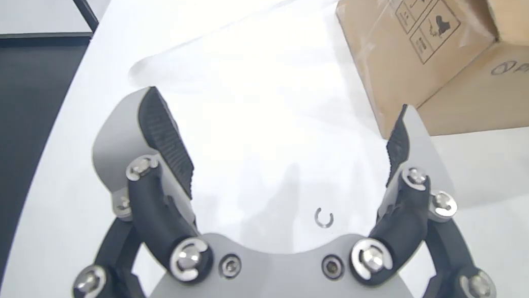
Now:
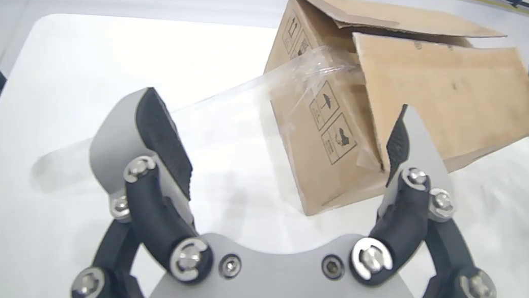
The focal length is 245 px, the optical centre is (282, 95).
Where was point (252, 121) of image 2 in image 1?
[325, 49]
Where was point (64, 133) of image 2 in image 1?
[154, 46]
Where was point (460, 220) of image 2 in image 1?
out of view
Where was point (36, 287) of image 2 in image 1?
hidden
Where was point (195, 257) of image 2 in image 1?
on the gripper
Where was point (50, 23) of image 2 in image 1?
out of view
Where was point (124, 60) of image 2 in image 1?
out of view
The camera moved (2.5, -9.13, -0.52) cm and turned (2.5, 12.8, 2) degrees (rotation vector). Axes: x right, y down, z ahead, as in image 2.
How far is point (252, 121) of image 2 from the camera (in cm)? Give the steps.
Same point in image 1: (325, 49)
Lens distortion: small
Corrected for the turn = (325, 49) rotated by (-2.5, -12.8, -2) degrees = (268, 60)
Parallax in y = 60 − 121 = -61 px
Pixels from centre = 60 − 95 = -35 px
Depth = (focal length × move down − pixels from centre × move ahead) / parallax = (245 × (-9.13) − (-35) × (-0.52)) / (-61) = (-2236.85 − 18.2) / (-61) = -2255.05 / (-61) = 37.0 cm
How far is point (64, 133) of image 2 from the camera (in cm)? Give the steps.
Same point in image 1: (154, 46)
Lens distortion: too large to triangulate
Depth ≈ 28.3 cm
